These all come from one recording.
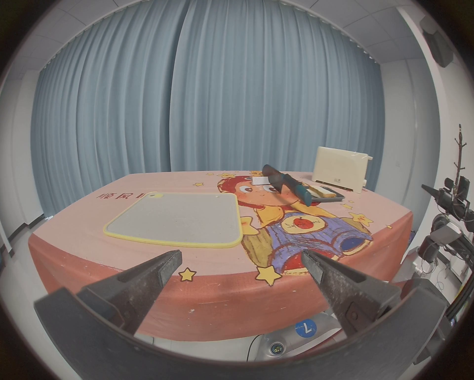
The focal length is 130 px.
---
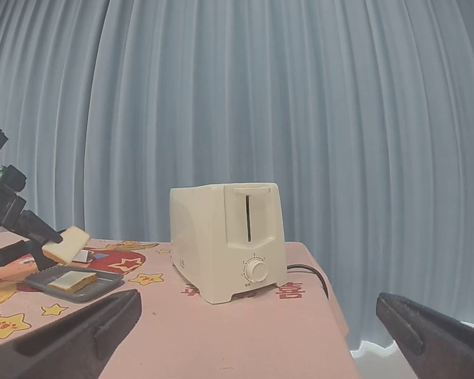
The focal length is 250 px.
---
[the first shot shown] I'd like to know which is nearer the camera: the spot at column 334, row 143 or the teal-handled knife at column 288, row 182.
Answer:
teal-handled knife at column 288, row 182
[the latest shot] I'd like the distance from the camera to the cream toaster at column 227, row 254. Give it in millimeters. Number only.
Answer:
331
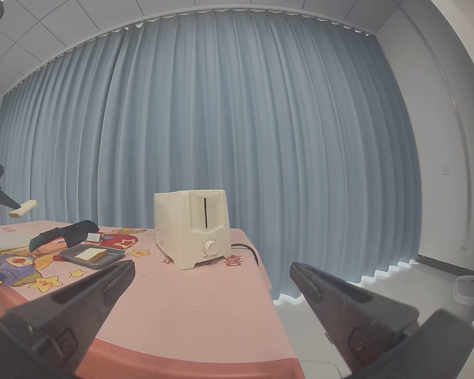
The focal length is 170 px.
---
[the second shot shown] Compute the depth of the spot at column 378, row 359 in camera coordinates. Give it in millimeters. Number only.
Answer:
983
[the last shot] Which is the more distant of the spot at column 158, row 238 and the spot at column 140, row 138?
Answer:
spot at column 140, row 138
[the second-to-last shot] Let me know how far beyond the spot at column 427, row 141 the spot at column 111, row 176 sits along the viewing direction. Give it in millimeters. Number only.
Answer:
304
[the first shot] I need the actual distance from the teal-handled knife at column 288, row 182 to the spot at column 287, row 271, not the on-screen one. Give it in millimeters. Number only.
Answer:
217
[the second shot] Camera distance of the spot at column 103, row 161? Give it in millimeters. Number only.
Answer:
1328
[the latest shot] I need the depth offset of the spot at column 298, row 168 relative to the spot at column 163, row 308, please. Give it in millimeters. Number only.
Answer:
1031
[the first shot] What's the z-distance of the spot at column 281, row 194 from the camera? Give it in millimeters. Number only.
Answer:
367
